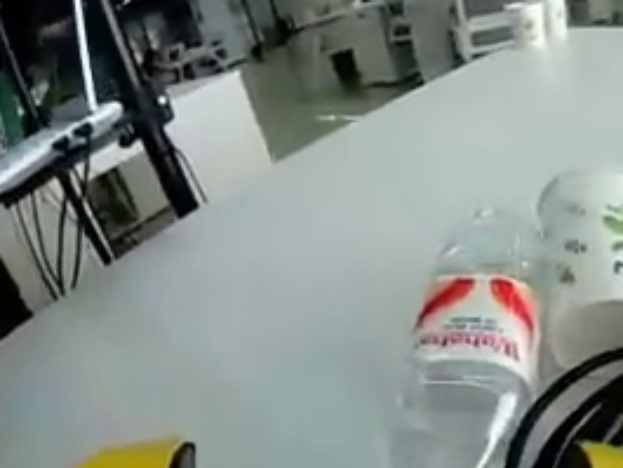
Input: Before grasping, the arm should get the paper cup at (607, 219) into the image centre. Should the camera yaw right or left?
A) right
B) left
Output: A)
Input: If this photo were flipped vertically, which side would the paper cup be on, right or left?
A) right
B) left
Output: A)
